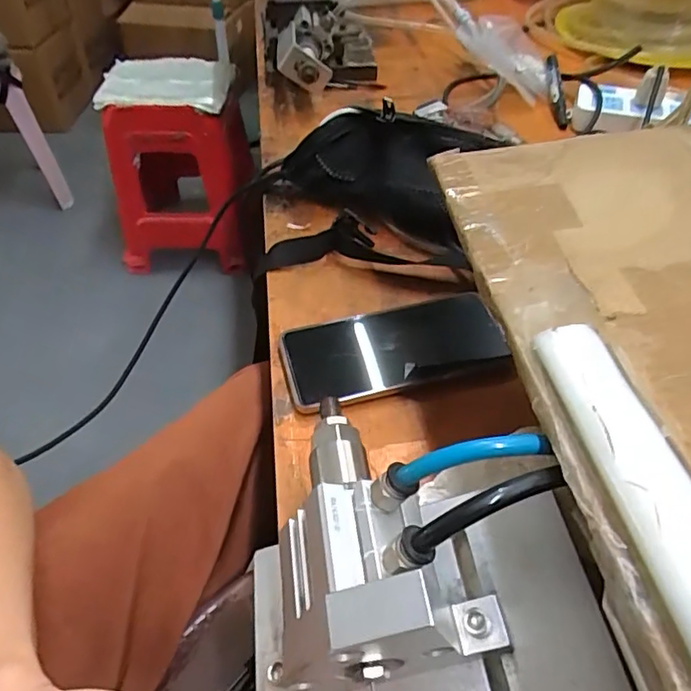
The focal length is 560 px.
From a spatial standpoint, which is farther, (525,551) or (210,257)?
(210,257)

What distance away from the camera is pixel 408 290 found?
1.553 feet

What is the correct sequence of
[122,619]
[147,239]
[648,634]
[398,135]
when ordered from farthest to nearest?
[147,239] → [398,135] → [122,619] → [648,634]

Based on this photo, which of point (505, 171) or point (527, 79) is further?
point (527, 79)

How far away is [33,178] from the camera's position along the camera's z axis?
6.498 ft

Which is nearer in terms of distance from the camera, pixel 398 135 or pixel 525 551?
pixel 525 551

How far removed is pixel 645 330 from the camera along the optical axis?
0.787 ft

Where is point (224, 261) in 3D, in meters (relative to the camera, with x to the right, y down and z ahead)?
(-0.359, -0.248, 1.652)

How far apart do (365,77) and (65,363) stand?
1.81m

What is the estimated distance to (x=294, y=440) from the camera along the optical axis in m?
0.37

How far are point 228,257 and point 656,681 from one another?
158.2 cm

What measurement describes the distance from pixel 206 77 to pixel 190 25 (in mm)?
1160

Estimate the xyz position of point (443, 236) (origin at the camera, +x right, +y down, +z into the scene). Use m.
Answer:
(0.087, -0.096, 0.493)

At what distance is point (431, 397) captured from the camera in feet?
1.29

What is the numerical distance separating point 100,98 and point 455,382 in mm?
1360

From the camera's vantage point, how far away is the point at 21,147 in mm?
1925

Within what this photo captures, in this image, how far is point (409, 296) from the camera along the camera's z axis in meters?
0.46

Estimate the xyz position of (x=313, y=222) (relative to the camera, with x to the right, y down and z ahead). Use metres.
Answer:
(-0.031, -0.118, 0.538)

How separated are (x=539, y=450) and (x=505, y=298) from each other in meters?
0.08

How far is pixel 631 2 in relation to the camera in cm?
76.9

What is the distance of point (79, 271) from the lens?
208.7 centimetres

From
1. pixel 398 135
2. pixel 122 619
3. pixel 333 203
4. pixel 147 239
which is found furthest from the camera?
pixel 147 239

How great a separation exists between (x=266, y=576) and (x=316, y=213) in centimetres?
36.1
